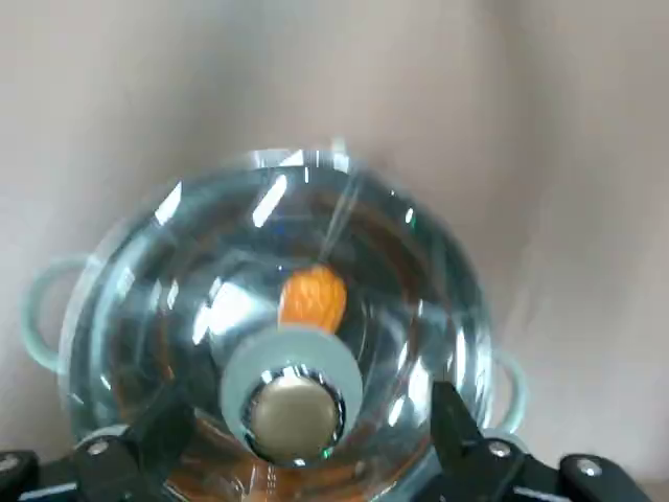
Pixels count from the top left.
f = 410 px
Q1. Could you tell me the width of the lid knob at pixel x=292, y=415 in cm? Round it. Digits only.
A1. 4

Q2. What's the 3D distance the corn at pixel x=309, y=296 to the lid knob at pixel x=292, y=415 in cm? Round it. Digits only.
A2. 11

